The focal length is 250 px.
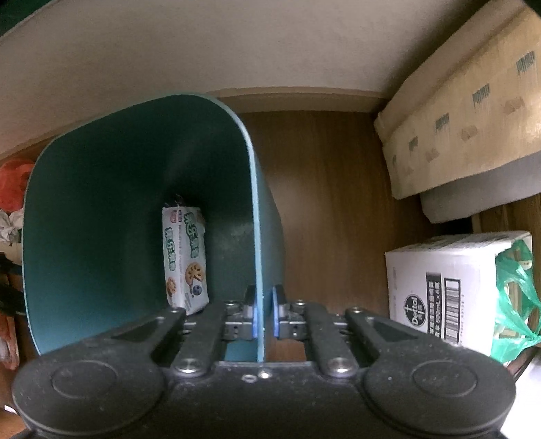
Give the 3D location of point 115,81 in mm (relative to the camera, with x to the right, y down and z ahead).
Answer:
(-233, -214, 289)

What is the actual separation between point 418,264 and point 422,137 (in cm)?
23.4

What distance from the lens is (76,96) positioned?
281mm

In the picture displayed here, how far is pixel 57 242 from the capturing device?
183mm

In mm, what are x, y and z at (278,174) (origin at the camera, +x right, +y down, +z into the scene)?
(15, -87, 489)

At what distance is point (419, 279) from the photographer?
1.331ft

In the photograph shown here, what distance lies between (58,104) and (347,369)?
0.490m

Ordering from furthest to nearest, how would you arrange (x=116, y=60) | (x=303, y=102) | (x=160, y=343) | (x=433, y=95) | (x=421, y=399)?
(x=303, y=102)
(x=433, y=95)
(x=116, y=60)
(x=160, y=343)
(x=421, y=399)

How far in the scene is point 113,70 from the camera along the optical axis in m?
0.266

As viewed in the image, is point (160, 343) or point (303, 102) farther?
point (303, 102)

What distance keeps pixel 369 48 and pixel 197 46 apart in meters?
0.262

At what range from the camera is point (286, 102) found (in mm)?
462

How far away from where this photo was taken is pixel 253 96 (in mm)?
425

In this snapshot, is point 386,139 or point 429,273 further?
point 386,139

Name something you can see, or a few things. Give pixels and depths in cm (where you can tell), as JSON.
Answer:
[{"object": "white carton", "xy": [443, 282], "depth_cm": 34.4}, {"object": "green bin", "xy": [98, 217]}]

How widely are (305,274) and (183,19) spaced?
46.6cm

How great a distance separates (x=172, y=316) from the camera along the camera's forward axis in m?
0.080

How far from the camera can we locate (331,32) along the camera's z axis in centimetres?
28.0
